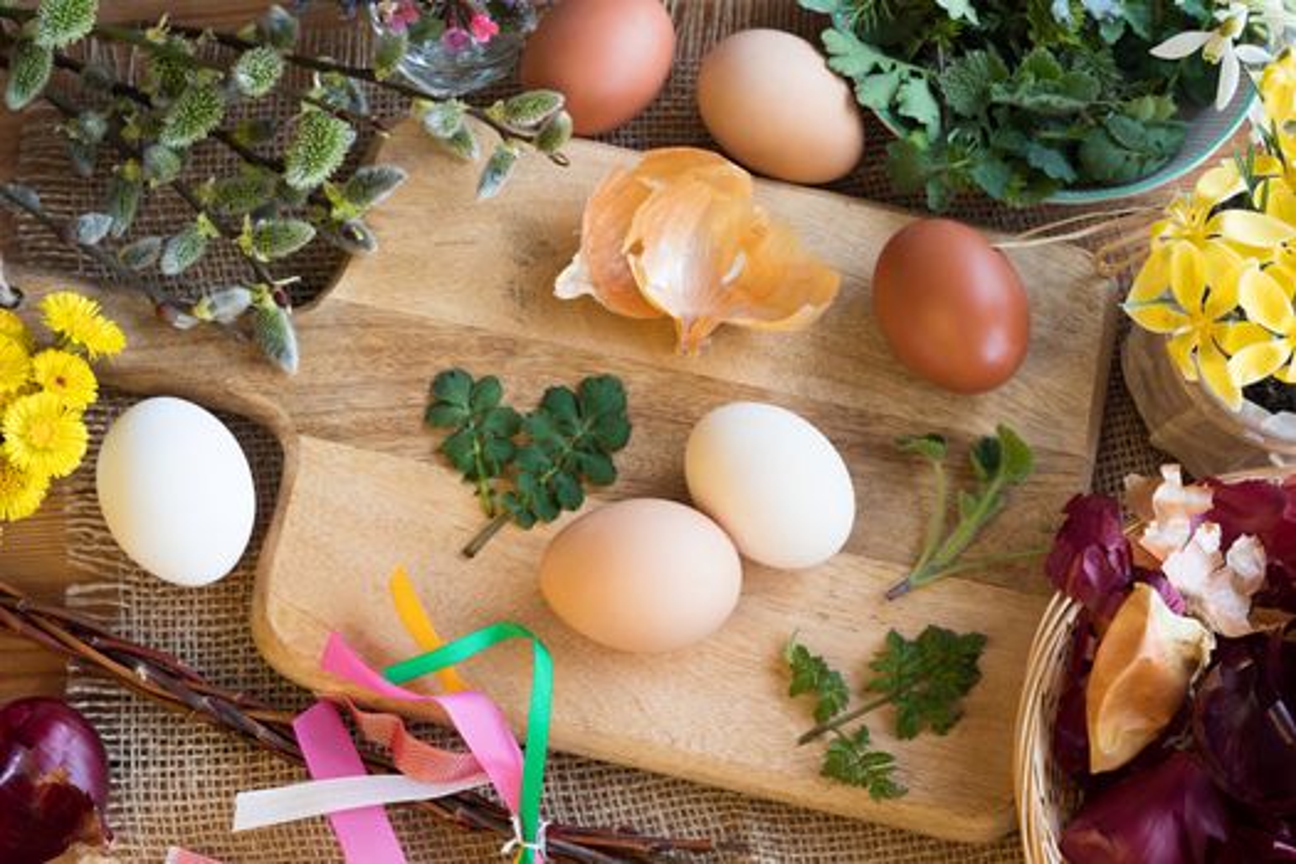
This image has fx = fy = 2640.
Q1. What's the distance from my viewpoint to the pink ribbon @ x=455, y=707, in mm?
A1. That's 737 mm.

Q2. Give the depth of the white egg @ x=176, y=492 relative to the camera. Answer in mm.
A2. 742 mm.

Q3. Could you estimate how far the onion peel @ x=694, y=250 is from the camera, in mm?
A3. Looks like 799 mm.

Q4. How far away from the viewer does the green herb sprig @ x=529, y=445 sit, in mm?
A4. I'd estimate 782 mm.

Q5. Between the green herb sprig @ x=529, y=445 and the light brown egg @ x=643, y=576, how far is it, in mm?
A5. It's about 69 mm.

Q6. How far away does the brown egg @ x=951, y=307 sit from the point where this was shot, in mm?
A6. 776 mm.

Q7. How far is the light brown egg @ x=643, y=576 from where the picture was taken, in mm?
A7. Roughly 733 mm from the viewpoint.

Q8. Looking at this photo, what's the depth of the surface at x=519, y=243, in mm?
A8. I'd estimate 808 mm.

